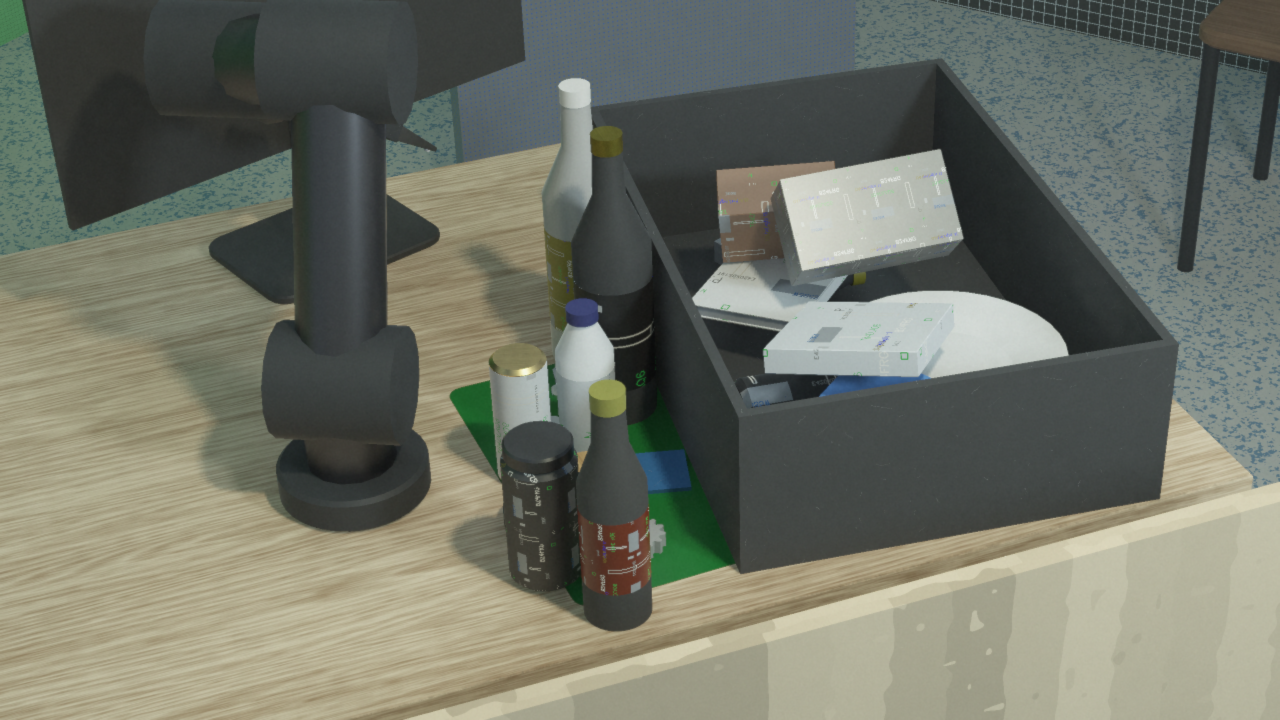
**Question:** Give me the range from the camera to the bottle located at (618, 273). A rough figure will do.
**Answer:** 2.0 m

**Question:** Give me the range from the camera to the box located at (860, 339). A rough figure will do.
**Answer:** 1.9 m

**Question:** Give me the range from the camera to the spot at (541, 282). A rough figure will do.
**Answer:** 2.4 m

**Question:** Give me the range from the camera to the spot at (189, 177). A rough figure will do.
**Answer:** 2.3 m

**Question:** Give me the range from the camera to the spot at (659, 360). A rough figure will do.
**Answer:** 2.1 m

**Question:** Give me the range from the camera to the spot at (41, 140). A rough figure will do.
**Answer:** 4.4 m

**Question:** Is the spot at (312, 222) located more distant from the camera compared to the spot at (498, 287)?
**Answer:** No

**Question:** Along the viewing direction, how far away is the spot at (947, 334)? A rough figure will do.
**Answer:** 2.0 m

